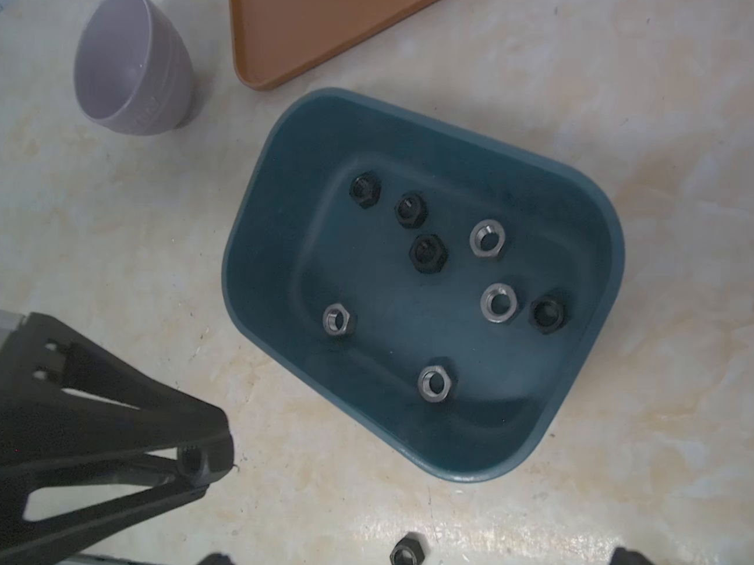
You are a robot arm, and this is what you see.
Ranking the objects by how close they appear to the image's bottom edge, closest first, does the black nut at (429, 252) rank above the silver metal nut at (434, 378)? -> no
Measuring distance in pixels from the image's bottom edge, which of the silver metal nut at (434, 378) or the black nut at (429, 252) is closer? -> the silver metal nut
